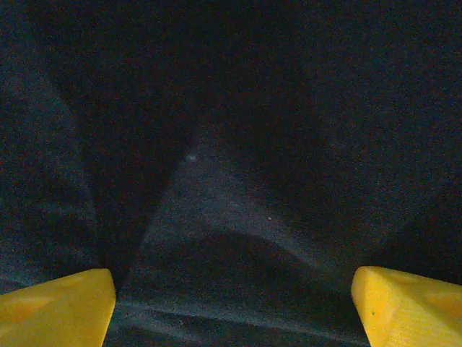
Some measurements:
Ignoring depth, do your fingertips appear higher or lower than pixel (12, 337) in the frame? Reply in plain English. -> The fingertips are higher in the frame.
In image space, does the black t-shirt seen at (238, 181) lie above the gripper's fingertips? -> Yes.
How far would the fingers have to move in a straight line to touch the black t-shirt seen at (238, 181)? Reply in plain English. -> Measured at the fingertips, my distance to the black t-shirt seen at (238, 181) is 3.7 cm.
